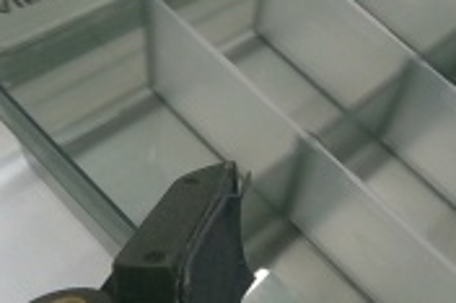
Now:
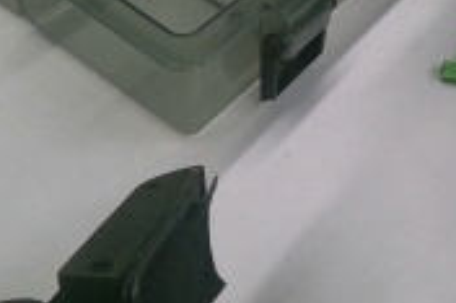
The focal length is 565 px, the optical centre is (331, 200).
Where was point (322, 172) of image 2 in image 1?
out of view
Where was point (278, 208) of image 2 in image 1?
out of view
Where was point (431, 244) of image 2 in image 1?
out of view
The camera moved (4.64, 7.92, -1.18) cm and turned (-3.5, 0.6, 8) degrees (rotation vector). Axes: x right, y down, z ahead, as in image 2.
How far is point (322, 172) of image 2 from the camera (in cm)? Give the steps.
In image 1: out of view, so can't triangulate
Depth ≈ 16.3 cm
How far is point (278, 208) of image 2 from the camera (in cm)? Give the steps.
In image 1: out of view, so can't triangulate
Depth ≈ 15.5 cm
